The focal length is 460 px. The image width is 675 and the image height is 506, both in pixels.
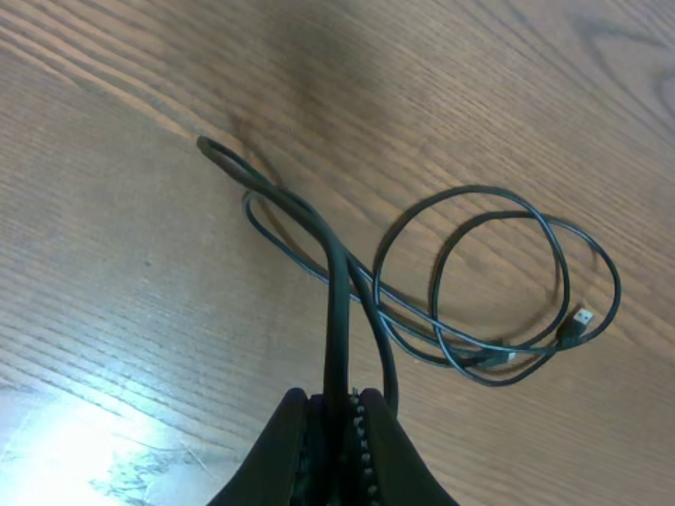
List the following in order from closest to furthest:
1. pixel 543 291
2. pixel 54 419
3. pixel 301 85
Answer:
1. pixel 54 419
2. pixel 301 85
3. pixel 543 291

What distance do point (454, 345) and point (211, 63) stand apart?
0.274 metres

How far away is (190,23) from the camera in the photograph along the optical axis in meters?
0.313

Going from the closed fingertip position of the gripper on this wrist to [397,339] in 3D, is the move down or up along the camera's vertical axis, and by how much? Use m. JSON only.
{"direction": "down", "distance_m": 0.031}

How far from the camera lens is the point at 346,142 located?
0.340 m

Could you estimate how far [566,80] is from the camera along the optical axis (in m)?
0.404

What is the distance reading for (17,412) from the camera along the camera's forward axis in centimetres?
27.0

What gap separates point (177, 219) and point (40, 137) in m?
0.097

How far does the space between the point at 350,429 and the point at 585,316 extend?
0.376 meters

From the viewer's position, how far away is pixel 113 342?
0.943 feet

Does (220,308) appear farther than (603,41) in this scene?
No

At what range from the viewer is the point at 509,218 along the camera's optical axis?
0.379 meters

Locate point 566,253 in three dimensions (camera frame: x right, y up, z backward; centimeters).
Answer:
(19.7, -0.1, -39.2)

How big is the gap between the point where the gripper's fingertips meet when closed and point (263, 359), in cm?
22.8

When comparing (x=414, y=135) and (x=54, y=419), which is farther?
(x=414, y=135)

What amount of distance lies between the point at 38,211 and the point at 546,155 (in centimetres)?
38.6

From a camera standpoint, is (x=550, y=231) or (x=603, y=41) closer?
(x=550, y=231)

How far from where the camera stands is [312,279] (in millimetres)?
327

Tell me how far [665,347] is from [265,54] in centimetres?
43.4

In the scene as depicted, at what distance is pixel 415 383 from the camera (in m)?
0.345

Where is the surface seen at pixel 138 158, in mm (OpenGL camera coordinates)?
(-130, 62, -298)

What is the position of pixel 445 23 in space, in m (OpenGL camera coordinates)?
(0.088, 0.188, -0.371)

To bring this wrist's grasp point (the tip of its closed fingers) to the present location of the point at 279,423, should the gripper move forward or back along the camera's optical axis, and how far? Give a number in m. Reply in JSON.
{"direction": "back", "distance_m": 0.019}

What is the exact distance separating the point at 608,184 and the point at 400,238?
21.3 centimetres

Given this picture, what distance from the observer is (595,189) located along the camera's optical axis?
407mm

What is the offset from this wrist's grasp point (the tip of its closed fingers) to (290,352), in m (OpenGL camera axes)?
(-0.032, -0.035, -0.224)

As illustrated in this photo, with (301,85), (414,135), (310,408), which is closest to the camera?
(310,408)
